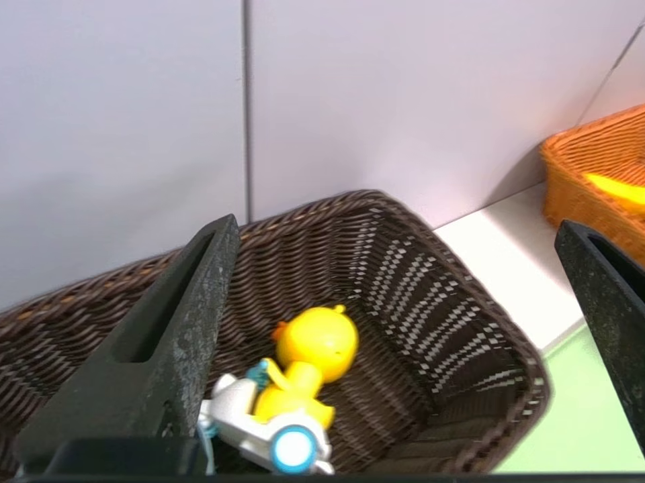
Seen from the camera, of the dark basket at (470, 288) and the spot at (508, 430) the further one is the dark basket at (470, 288).
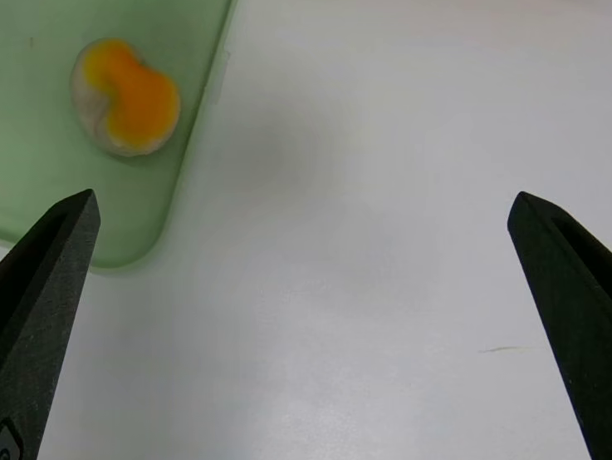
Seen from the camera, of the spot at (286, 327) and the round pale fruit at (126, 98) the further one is the spot at (286, 327).
